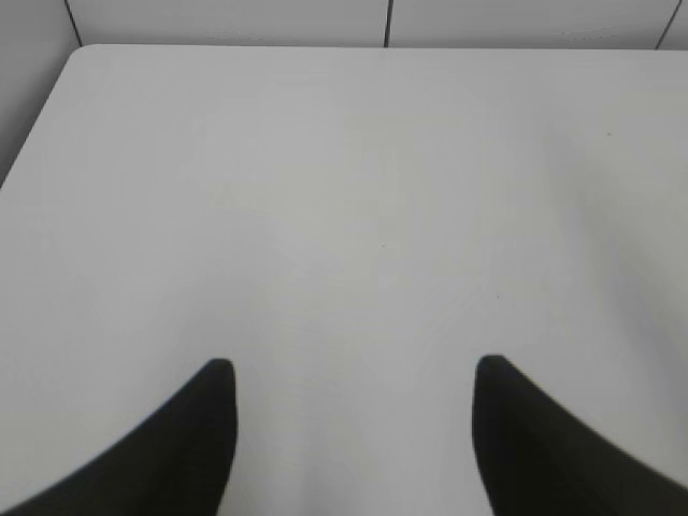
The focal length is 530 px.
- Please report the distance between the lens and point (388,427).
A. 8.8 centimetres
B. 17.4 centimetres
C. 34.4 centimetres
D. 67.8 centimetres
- C.
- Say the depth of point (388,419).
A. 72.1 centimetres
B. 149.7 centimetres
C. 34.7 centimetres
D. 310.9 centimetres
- C.
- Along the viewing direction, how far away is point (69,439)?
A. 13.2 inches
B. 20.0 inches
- A.
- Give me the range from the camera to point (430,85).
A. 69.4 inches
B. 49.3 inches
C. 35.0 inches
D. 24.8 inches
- D.
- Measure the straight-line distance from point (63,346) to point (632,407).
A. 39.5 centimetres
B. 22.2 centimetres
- A.
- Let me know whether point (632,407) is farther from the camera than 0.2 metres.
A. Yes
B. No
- A.
